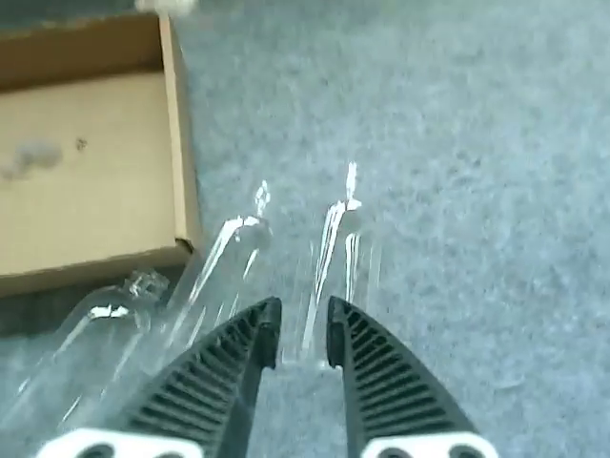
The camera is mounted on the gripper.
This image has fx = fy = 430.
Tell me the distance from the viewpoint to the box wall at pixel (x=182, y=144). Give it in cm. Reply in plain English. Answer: Somewhere near 22.5 cm.
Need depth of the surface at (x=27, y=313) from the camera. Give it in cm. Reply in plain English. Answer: 23.1 cm or so.
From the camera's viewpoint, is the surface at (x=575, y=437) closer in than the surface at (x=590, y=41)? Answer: Yes.
